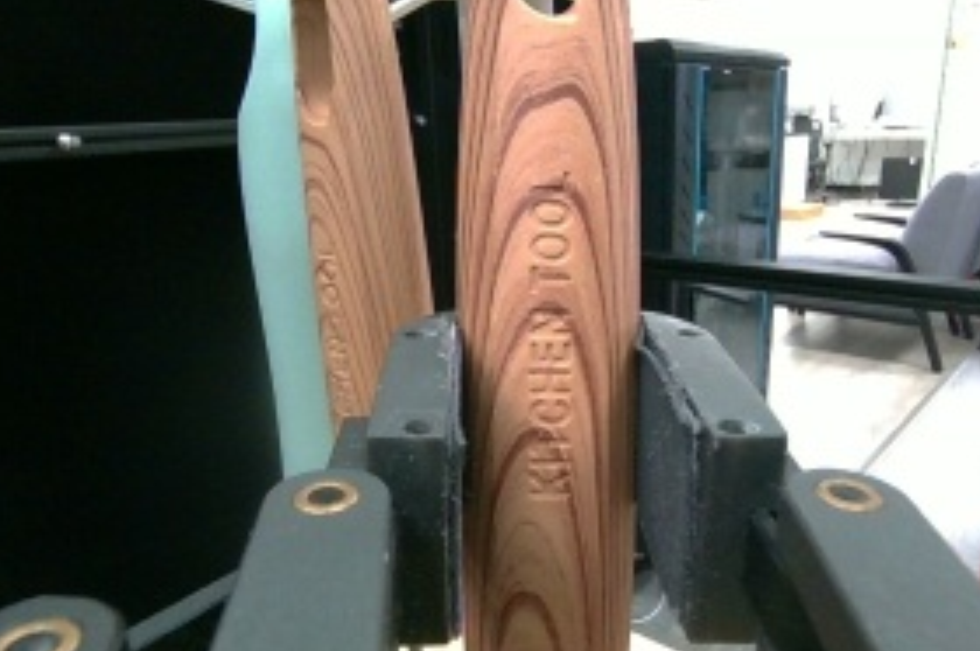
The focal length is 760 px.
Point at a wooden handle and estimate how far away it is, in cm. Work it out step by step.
Pixel: (547, 183)
Opposite edges: (467, 344), (631, 344)
Size in pixels = 631 - 467 = 164 px
Physical size ~ 2.1 cm
Depth = focal length * physical size / size in pixels = 760 * 2.1 / 164 = 9.7 cm
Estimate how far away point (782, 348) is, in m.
3.386
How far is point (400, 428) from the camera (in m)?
0.076
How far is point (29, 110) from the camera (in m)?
0.942
